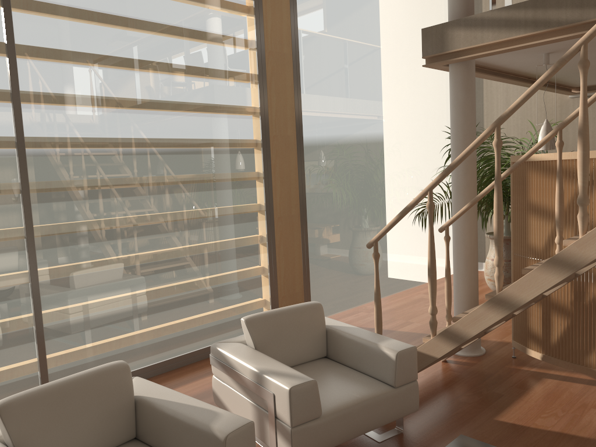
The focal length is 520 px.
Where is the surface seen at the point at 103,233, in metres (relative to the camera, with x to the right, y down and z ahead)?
(-1.45, 0.08, 3.87)

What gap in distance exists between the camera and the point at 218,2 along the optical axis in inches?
178

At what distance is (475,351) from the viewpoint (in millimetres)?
4326

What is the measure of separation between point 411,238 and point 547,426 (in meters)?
3.81

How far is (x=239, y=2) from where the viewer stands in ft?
15.3

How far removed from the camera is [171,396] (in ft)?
7.93

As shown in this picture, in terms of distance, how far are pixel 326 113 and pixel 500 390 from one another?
3243 mm

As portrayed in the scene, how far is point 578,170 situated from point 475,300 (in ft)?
6.63

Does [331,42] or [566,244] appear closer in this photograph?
[566,244]

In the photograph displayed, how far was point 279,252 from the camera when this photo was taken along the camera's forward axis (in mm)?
5122

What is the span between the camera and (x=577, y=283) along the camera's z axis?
3599mm

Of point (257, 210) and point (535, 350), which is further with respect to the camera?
point (257, 210)

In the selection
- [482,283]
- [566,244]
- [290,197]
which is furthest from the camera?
[482,283]

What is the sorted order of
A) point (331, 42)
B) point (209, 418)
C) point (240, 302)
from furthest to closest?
point (331, 42) → point (240, 302) → point (209, 418)

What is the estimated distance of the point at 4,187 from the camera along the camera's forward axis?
134 inches

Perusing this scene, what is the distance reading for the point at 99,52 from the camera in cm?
379

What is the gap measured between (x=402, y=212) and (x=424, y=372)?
1.49 meters

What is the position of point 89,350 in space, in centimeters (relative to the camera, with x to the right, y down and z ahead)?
(-155, 94, 382)

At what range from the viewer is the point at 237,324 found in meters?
4.79

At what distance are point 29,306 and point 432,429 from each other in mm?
2779

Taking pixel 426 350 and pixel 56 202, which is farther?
pixel 56 202

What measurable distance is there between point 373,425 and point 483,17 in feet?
9.72

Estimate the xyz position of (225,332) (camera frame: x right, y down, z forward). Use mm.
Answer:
(-659, 988, 4696)
